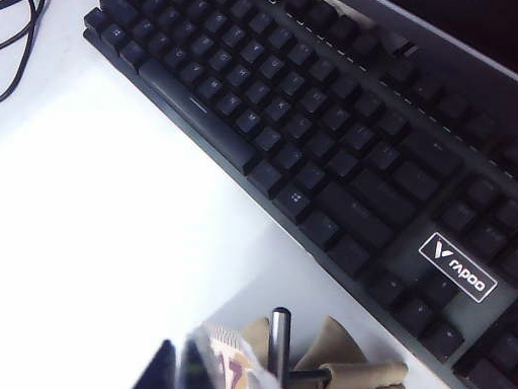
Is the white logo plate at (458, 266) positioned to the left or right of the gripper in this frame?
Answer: Right.
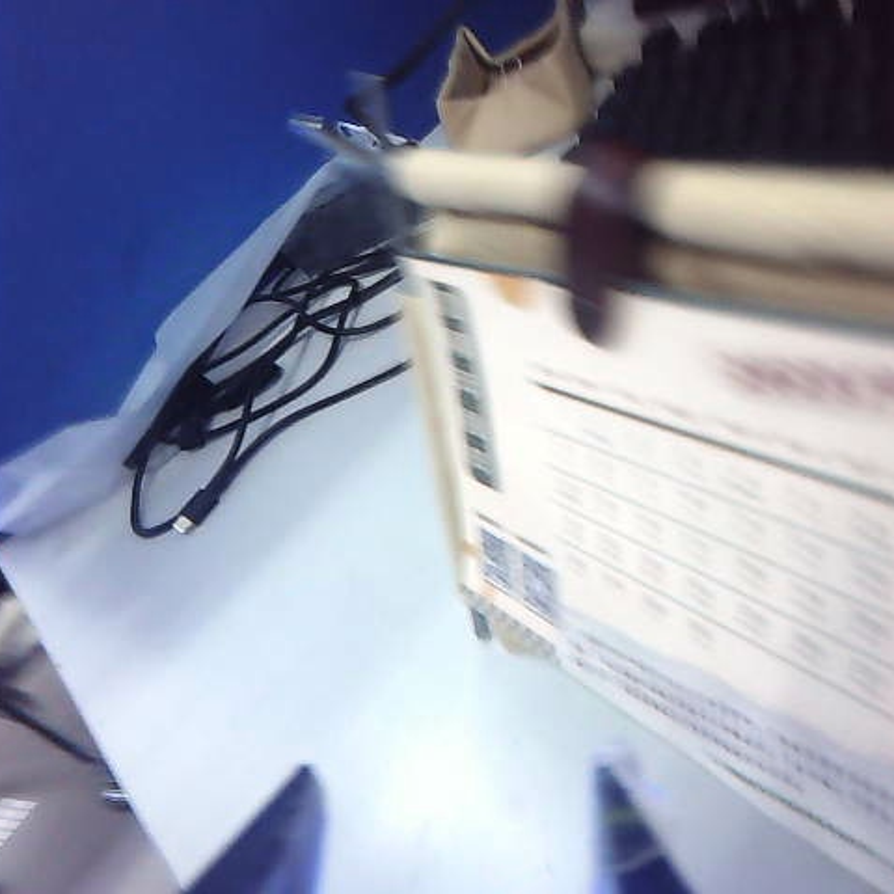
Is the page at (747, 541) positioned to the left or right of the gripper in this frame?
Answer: Right.
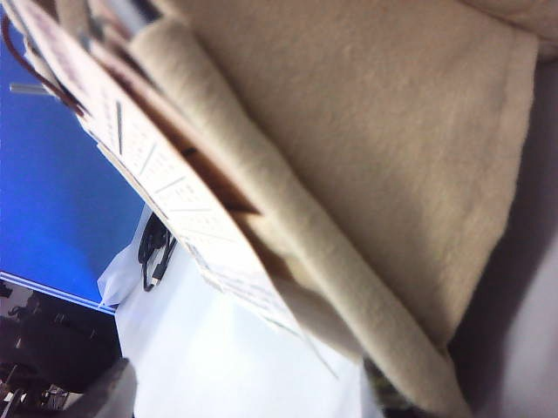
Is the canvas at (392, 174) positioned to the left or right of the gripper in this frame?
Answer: Right.
